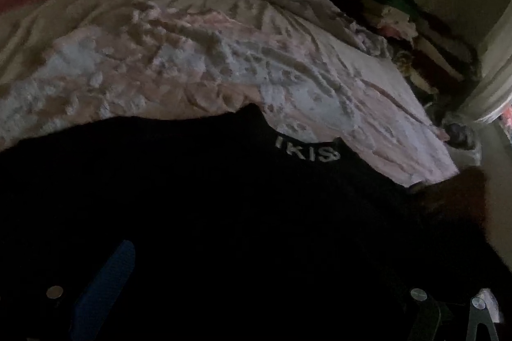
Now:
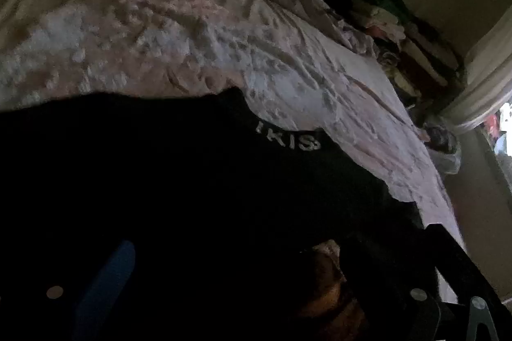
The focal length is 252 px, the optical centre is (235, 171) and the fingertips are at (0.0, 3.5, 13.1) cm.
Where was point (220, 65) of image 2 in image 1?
[236, 81]
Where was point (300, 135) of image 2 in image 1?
[319, 147]
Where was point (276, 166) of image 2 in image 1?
[296, 180]
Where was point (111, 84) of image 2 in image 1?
[131, 108]
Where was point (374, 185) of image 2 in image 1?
[394, 191]
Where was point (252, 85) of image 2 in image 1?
[269, 99]
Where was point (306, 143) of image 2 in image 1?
[325, 154]
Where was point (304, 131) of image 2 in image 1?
[323, 143]
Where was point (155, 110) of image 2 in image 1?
[176, 132]
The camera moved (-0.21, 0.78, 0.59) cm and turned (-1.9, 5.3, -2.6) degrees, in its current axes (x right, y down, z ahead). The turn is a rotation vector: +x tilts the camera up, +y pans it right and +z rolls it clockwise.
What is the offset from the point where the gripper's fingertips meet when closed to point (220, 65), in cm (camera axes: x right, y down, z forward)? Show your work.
Match in image 1: (236, 81)
Lens distortion: small
Corrected for the turn = (236, 81) rotated by (1.9, -5.3, 2.6) degrees = (217, 71)
Parallax in y = 71 - 65 = 6 px, too small to triangulate
Depth ~ 31.8 cm
Right of the camera ~ -2.0 cm
Down from the camera ~ -14.3 cm
Offset = (right, down, depth) - fingertips = (-2.0, -14.3, 31.8) - (0.0, 3.5, 13.1) = (-2.0, -17.8, 18.7) cm
Between the fingers? no
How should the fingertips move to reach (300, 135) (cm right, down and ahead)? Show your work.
Match in image 1: (319, 147)
Lens distortion: small
Corrected for the turn = (319, 147) rotated by (1.9, -5.3, 2.6) degrees = (295, 143)
Parallax in y = 143 - 135 = 8 px, too small to triangulate
Depth ~ 27.9 cm
Right of the camera ~ 7.4 cm
Down from the camera ~ -4.1 cm
Offset = (right, down, depth) - fingertips = (7.4, -4.1, 27.9) - (0.0, 3.5, 13.1) = (7.4, -7.6, 14.8) cm
Between the fingers? no
